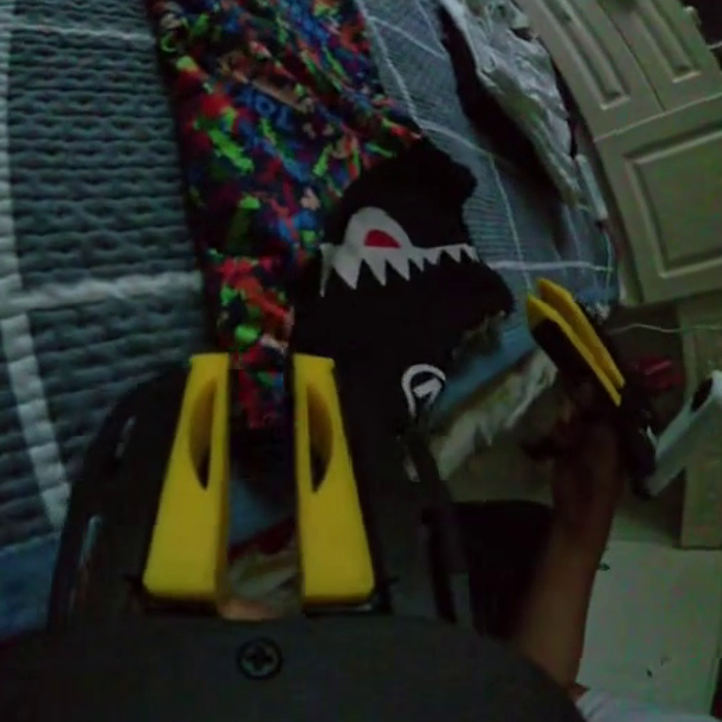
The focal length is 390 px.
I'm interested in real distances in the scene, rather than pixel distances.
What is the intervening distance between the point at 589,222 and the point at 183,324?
3.736 ft

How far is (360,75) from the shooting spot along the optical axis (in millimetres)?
305

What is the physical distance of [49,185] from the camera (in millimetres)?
127

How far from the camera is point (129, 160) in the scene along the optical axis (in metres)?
0.159

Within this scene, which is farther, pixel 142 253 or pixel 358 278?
pixel 358 278

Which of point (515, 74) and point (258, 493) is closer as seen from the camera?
point (258, 493)

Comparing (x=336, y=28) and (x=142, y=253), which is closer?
(x=142, y=253)

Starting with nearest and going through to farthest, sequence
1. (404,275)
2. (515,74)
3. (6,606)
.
(6,606), (404,275), (515,74)

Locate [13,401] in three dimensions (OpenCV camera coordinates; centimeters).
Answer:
(-13.1, 1.7, 10.8)

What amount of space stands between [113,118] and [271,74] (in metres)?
0.108

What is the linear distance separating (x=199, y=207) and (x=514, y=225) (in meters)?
0.492

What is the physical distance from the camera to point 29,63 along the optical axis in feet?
0.375

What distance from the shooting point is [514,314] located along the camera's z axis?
0.480 metres

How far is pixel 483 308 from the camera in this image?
1.117ft

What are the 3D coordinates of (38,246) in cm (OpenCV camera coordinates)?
(-13.3, -5.0, 12.2)

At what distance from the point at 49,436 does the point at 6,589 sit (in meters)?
0.066

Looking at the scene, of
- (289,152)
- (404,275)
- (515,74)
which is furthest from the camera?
(515,74)

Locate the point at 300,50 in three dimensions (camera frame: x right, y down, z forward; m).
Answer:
(-0.032, -0.233, 0.237)

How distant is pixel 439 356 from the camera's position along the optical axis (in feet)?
0.928

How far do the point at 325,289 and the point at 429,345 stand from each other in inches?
3.66

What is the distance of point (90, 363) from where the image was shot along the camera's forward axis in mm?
136

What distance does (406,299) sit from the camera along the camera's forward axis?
10.74 inches

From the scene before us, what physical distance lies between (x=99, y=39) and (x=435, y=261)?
285 mm
